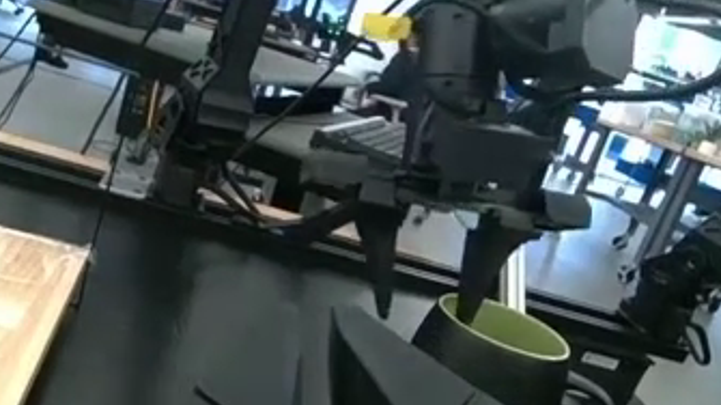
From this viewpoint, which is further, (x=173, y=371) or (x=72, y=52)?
(x=72, y=52)

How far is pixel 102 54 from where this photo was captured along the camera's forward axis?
3.529ft

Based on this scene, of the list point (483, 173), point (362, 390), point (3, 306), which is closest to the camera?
point (362, 390)

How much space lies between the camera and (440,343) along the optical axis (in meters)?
0.440

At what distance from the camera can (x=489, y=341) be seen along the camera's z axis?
0.426 m

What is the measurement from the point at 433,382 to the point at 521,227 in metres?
0.392

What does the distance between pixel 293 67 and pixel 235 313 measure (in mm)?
793

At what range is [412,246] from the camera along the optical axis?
92.2 cm

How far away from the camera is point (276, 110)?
3.805ft

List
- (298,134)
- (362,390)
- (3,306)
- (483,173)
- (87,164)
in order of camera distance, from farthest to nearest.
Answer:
1. (298,134)
2. (87,164)
3. (483,173)
4. (3,306)
5. (362,390)

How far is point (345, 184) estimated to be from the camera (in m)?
0.442

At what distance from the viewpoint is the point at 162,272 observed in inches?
23.86

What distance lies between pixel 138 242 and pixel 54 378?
0.843ft

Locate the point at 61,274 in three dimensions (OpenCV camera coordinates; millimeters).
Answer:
(-202, 49, 445)

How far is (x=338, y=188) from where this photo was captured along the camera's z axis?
46.1cm

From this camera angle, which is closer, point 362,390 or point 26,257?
point 362,390

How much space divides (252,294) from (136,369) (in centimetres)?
19.2

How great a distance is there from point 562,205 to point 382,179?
118 millimetres

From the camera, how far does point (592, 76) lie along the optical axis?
427 mm

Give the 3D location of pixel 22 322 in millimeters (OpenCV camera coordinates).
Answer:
(-194, 69, 375)

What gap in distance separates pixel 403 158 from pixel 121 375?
23.0cm

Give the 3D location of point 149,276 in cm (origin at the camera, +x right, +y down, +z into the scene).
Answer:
(-18.4, 6.5, 58.7)

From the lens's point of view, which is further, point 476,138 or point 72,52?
point 72,52
